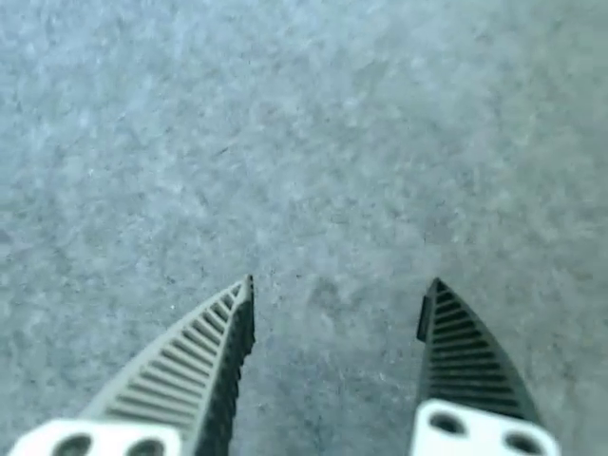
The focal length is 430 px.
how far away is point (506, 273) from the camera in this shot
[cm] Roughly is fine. 20 cm
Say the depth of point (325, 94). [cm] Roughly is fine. 21 cm
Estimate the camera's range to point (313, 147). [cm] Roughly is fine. 20 cm
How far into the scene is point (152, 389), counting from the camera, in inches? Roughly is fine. 3 in
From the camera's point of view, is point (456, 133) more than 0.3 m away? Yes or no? no
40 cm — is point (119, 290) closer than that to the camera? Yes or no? yes
